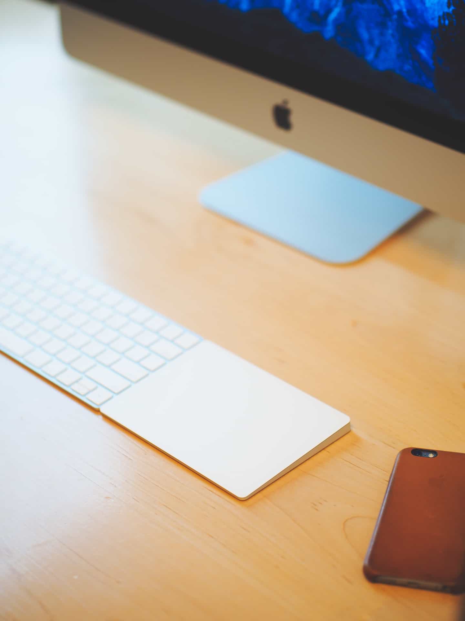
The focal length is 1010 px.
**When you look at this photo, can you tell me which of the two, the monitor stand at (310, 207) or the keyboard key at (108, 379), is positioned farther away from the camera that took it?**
the monitor stand

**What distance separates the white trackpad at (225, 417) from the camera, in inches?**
30.5 inches

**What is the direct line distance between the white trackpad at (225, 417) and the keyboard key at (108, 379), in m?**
0.103 meters

